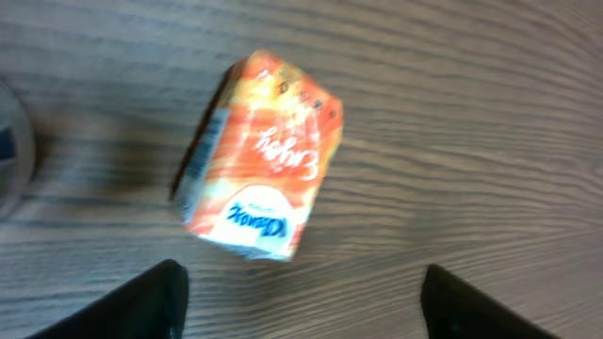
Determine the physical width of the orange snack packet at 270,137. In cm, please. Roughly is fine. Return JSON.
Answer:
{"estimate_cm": 5}
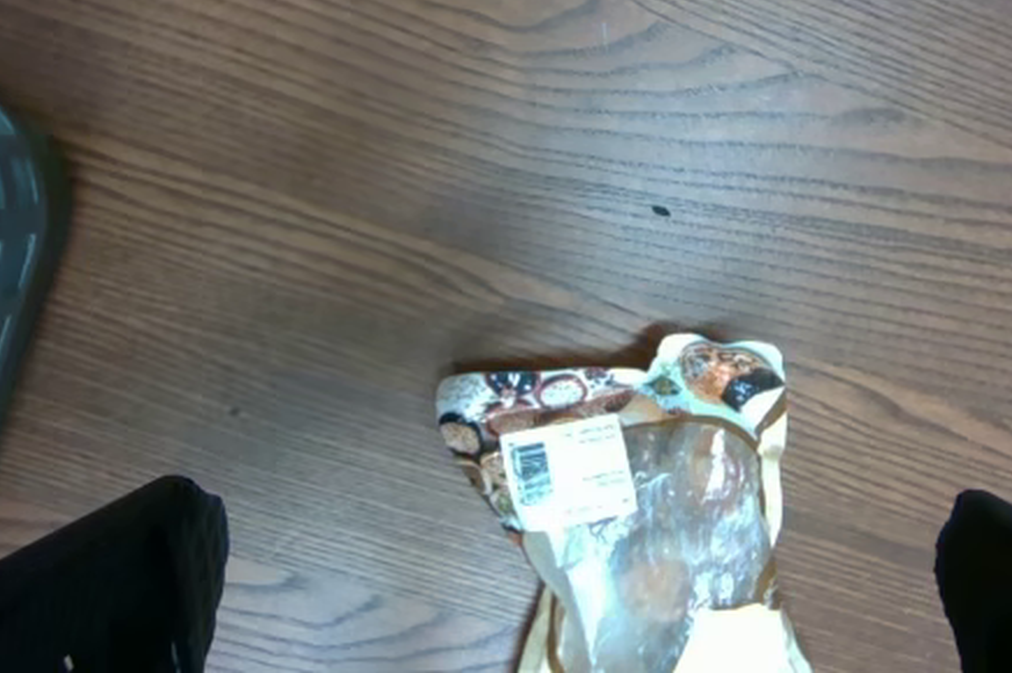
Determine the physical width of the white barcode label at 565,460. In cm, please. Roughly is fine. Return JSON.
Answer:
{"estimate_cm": 5}
